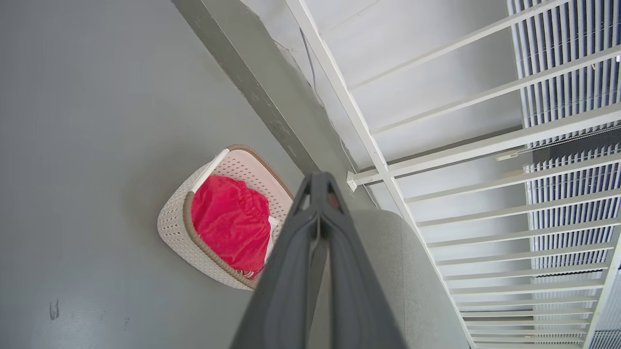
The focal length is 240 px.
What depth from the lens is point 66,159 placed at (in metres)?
0.351

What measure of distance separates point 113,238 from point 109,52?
1.157 ft

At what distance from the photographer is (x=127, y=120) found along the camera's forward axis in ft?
1.446

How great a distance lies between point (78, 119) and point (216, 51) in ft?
1.304

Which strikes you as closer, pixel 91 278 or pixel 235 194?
pixel 91 278

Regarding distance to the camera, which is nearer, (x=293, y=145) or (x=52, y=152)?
(x=52, y=152)

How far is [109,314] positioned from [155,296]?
2.68 inches

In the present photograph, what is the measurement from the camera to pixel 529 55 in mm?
632

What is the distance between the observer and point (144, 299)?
38.5 centimetres

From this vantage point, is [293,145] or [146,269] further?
[293,145]

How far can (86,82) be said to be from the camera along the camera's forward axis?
15.68 inches

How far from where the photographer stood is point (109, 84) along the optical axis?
0.430 m

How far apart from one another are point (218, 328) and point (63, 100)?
501 mm

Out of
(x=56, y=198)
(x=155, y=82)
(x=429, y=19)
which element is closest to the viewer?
(x=56, y=198)

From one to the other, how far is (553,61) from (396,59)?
467 millimetres

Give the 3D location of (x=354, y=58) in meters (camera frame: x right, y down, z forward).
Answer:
(0.181, -0.436, 0.955)

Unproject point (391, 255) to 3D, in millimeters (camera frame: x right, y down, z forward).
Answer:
(213, 233, 615)

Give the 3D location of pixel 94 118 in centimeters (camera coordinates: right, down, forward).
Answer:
(-37.3, -8.3, 39.7)

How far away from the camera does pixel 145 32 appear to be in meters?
0.520

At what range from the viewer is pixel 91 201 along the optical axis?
364 mm

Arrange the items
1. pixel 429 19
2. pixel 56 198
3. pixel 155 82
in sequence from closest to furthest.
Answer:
pixel 56 198
pixel 155 82
pixel 429 19

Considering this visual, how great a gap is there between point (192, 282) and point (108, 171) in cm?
25.7

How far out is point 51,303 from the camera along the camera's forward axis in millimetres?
293
